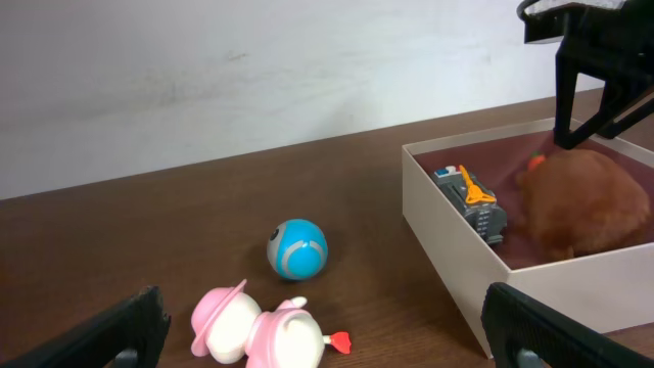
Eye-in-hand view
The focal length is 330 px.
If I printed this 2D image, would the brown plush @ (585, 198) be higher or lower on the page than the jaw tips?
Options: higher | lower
higher
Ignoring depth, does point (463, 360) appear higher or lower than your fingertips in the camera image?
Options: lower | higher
lower
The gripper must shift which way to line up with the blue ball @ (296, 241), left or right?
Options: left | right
left
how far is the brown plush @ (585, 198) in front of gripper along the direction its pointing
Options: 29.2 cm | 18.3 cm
18.3 cm
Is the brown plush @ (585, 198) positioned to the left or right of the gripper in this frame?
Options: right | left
right
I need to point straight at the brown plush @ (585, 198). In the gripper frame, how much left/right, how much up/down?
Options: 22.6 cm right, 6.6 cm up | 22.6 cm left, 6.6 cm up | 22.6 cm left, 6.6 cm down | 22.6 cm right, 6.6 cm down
22.6 cm right, 6.6 cm down
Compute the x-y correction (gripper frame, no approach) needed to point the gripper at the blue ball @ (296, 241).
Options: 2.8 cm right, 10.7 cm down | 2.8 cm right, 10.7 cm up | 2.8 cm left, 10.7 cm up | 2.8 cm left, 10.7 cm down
2.8 cm left, 10.7 cm down
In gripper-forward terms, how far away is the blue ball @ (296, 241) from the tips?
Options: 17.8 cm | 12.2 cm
17.8 cm
